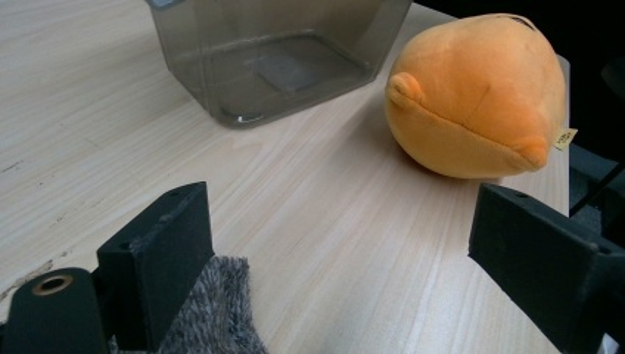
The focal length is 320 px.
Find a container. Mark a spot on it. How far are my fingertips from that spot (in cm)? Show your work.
Where the fingertips would meet: at (339, 198), depth ≈ 11.4 cm
Container: at (266, 56), depth ≈ 22.4 cm
Ahead = object depth - fingertip depth = 22.4 - 11.4 = 11.0 cm
Right of the fingertips ≈ -4.2 cm
Down from the fingertips ≈ -9.2 cm
Straight-line distance = sqrt(ahead^2 + right^2 + down^2) = sqrt(11.0^2 + (-4.2)^2 + (-9.2)^2) = 14.9 cm
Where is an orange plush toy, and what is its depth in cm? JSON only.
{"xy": [476, 87], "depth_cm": 19.4}
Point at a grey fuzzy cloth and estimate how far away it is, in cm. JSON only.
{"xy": [211, 329], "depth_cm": 13.2}
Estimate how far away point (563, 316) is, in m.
0.068
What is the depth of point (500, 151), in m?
0.198
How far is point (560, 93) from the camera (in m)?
0.217
